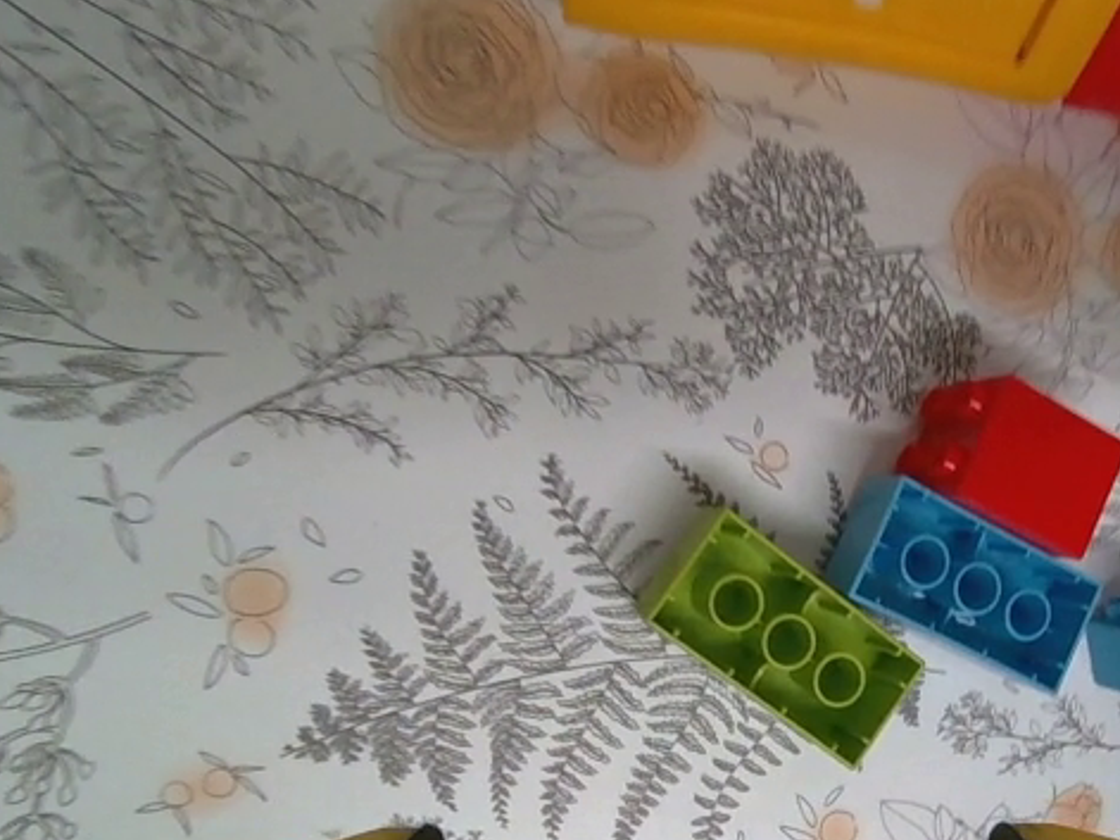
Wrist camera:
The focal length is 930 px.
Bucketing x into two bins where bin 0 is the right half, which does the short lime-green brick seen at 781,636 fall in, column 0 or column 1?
Column 0
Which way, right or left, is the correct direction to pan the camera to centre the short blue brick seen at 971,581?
Right
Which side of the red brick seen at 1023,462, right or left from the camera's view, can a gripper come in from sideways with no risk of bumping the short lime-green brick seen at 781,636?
Right
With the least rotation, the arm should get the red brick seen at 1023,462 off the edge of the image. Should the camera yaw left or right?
Left
